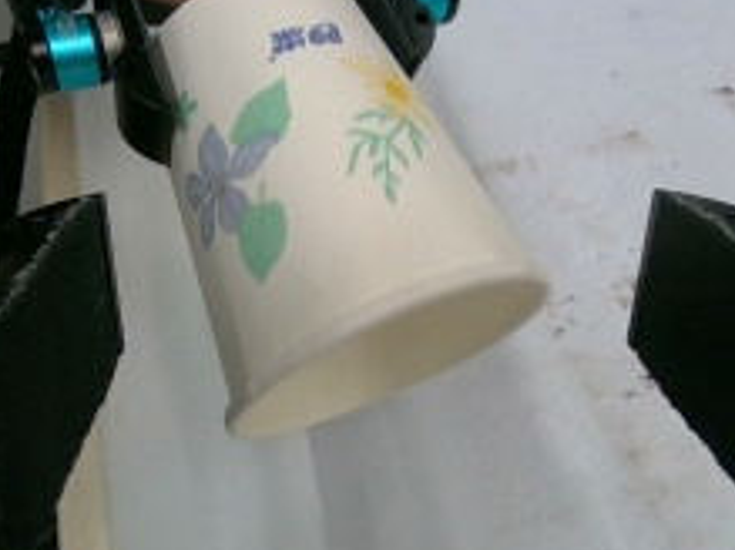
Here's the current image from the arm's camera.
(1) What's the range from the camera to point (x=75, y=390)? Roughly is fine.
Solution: about 9 centimeters
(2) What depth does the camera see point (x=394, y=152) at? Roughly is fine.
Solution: about 13 centimeters
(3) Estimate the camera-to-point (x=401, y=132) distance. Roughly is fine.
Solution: about 14 centimeters
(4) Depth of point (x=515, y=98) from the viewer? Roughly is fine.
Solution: about 30 centimeters
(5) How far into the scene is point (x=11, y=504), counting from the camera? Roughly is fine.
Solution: about 7 centimeters
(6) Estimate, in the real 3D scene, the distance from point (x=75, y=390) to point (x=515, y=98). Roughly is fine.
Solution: about 25 centimeters
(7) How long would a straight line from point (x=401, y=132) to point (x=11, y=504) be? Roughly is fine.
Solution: about 9 centimeters
